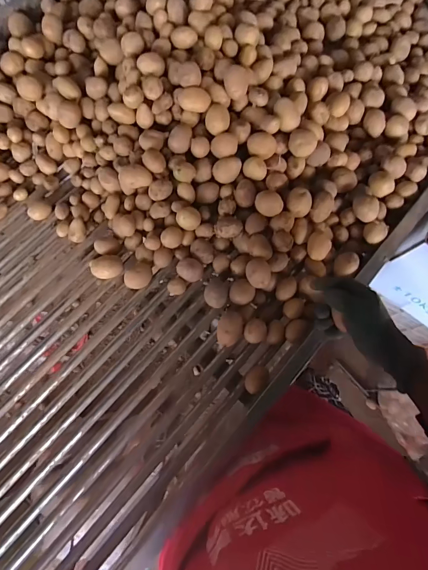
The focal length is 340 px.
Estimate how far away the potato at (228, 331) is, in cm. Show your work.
Endpoints: (228, 310), (228, 347)
Actual span ≈ 6.5 cm
Span in the image = 347 − 310 = 37 px
Depth = focal length × actual span ÷ span in the image = 340 × 6.5 ÷ 37 = 59.7 cm
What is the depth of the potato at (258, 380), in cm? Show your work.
Endpoints: (256, 366), (256, 394)
Actual span ≈ 4.8 cm
Span in the image = 394 − 366 = 28 px
Depth = focal length × actual span ÷ span in the image = 340 × 4.8 ÷ 28 = 58.3 cm
